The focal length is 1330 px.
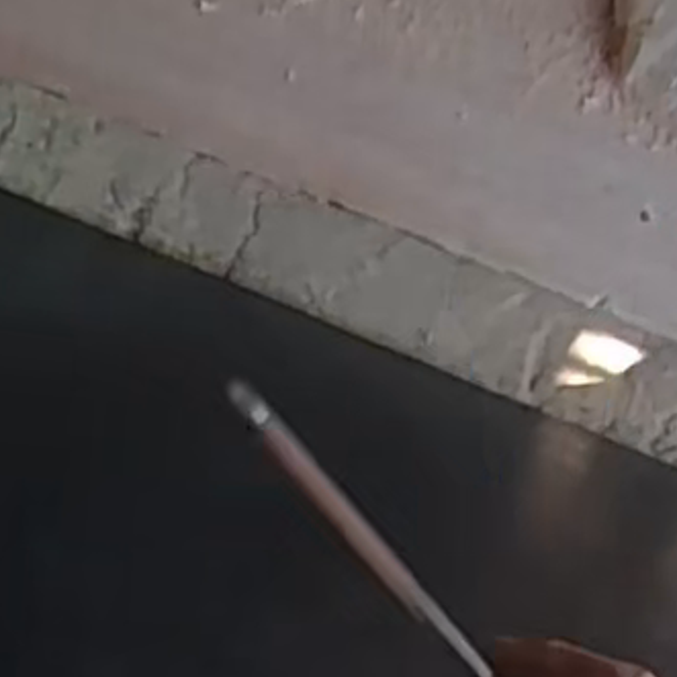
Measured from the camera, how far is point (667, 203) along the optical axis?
1.372 feet

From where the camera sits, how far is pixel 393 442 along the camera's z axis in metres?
1.110

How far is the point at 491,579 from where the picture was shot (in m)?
1.041

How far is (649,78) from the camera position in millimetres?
414

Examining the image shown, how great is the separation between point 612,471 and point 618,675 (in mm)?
754

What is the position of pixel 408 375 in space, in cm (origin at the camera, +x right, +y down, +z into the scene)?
(5.9, 3.1, 111.9)

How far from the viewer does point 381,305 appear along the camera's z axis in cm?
111.3

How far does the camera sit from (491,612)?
103.3 cm

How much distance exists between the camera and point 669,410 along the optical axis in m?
1.086

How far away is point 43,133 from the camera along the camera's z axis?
114.2 cm

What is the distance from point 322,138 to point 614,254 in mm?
99

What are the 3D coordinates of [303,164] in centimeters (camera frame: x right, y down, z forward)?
(-1.0, -5.4, 43.7)

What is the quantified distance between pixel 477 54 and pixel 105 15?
11.7cm

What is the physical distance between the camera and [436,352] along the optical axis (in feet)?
3.651

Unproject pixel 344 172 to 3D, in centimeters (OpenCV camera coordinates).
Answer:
(0.3, -5.1, 43.4)
